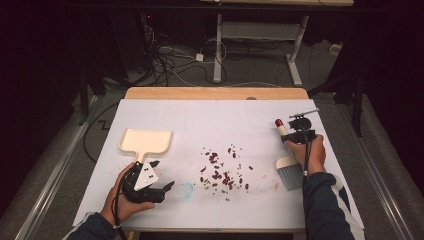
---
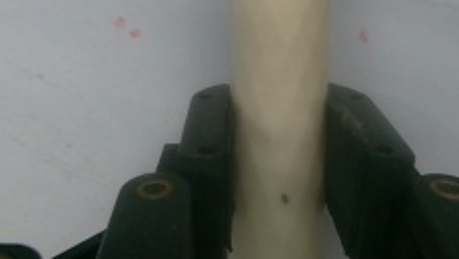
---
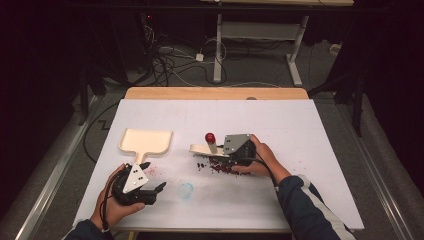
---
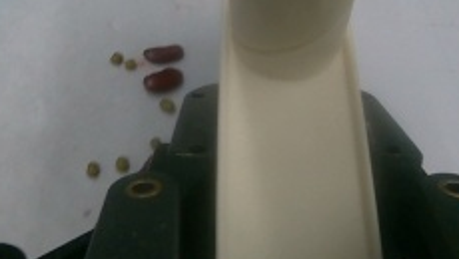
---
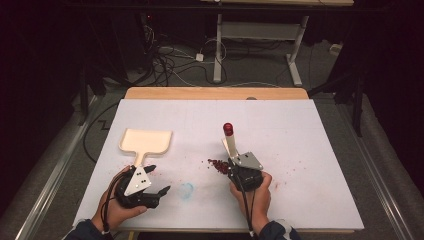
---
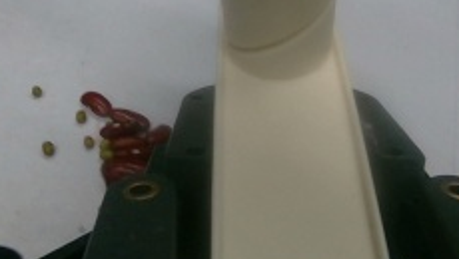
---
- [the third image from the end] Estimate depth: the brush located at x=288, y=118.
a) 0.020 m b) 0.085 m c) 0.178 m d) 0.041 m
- b) 0.085 m
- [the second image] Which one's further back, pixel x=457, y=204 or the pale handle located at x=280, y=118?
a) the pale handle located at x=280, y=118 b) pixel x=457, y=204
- a) the pale handle located at x=280, y=118
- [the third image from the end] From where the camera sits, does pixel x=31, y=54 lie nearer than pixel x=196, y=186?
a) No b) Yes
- a) No
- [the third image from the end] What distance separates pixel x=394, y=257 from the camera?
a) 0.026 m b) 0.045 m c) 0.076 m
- c) 0.076 m
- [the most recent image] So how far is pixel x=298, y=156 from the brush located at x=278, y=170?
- 0.005 m
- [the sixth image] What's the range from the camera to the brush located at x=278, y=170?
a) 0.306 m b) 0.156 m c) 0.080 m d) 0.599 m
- c) 0.080 m
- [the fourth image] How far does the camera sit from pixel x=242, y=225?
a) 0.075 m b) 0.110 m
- a) 0.075 m
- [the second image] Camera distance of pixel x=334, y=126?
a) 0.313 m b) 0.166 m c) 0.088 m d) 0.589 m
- c) 0.088 m
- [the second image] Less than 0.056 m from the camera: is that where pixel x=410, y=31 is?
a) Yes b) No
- b) No
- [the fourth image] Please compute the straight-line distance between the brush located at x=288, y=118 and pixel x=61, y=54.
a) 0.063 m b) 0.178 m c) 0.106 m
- c) 0.106 m
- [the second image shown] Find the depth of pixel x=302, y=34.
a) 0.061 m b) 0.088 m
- b) 0.088 m
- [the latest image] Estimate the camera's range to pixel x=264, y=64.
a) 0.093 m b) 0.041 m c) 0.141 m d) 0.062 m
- a) 0.093 m
